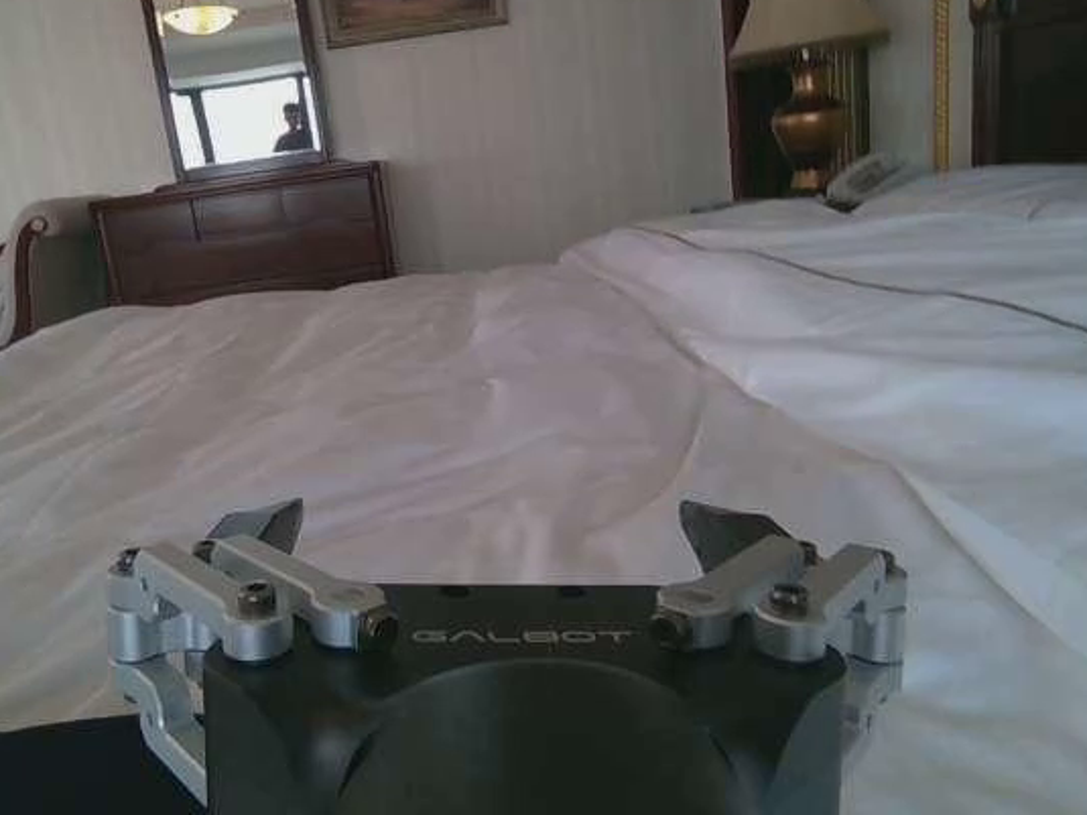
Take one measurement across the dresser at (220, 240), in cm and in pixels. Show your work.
True size ≈ 113.8 cm
Opposite edges: (104, 257), (386, 216)
Size in pixels = √((386 − 104)² + (257 − 216)²) = 285 px
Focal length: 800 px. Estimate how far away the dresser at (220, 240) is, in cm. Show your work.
Distance = focal length × true size / size in pixels = 800 × 113.8 / 285 = 319.4 cm
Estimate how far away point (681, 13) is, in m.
3.503
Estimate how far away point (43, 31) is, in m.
3.424
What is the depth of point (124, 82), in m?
3.481
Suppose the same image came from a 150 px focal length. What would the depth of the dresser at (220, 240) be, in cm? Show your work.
Distance = focal length × true size / size in pixels = 150 × 113.8 / 285 = 59.9 cm
